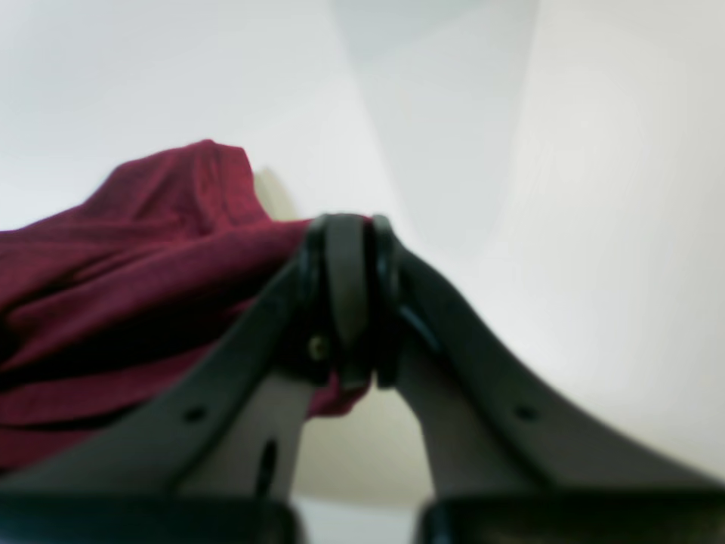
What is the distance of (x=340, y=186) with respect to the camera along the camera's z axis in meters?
0.27

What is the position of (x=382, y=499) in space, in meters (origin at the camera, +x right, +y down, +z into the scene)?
(0.011, 0.123, 0.223)

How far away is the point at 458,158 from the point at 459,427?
0.25 meters

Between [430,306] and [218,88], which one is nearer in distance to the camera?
[430,306]

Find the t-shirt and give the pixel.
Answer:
[69,302]

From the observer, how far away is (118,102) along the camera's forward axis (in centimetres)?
26.8

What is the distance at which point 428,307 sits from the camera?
0.267ft

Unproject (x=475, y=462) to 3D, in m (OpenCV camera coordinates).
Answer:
(0.018, 0.030, 0.064)

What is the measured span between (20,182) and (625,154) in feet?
1.33

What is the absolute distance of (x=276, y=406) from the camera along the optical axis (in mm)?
76

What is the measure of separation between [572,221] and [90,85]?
13.11 inches

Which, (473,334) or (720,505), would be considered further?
(473,334)

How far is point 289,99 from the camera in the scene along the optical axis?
0.28 metres

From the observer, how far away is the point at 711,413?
0.847ft

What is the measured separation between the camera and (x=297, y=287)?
0.292ft

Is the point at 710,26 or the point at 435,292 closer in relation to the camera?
the point at 435,292

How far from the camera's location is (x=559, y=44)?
0.33 metres

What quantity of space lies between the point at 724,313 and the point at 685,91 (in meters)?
0.18
